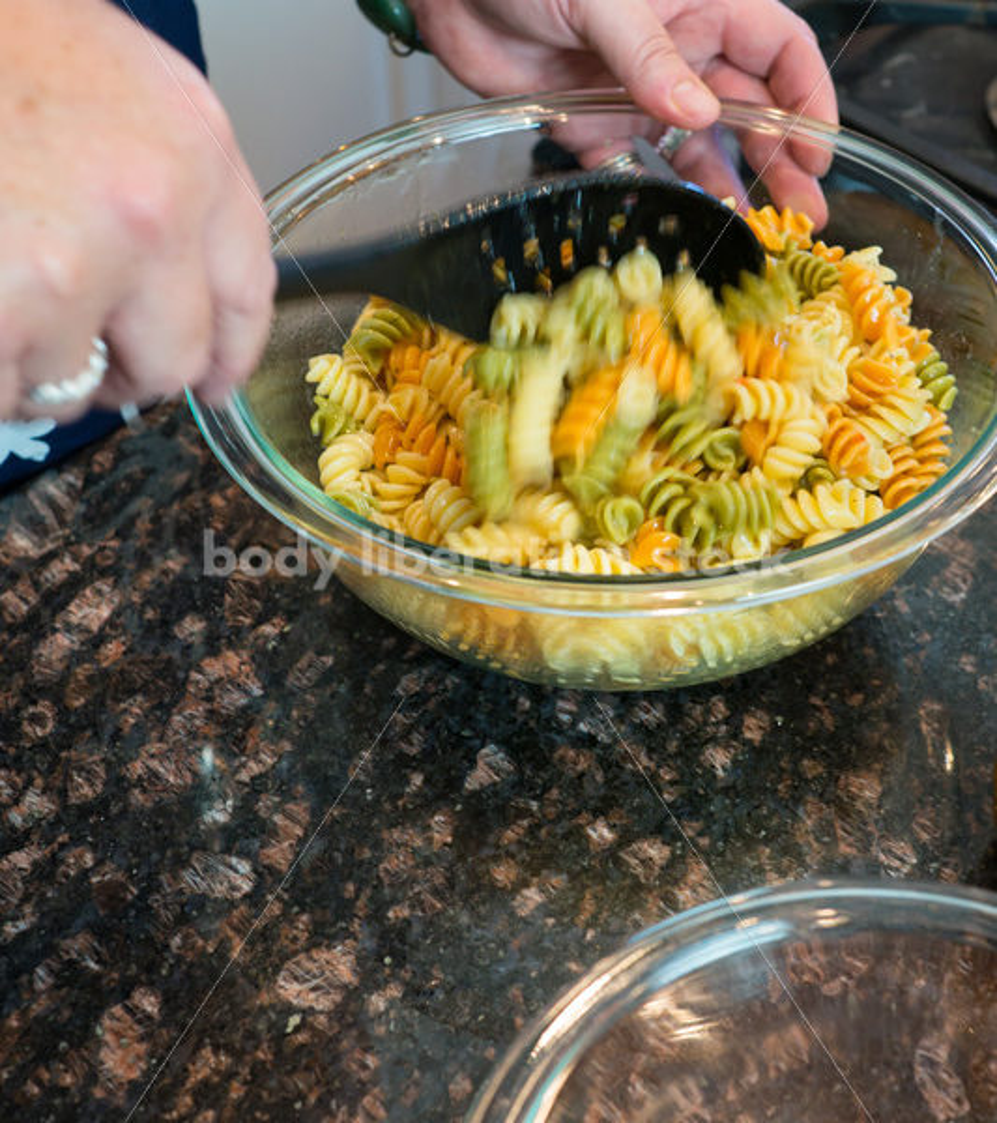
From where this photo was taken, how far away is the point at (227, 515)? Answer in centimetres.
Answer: 56.2 cm
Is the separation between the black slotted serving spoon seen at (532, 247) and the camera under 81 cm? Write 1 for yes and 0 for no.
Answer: 1
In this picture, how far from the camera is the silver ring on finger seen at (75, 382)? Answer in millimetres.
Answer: 385 mm
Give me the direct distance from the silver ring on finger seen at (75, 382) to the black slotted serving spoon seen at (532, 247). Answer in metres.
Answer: 0.195 m
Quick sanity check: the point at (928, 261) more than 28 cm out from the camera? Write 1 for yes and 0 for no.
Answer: 1
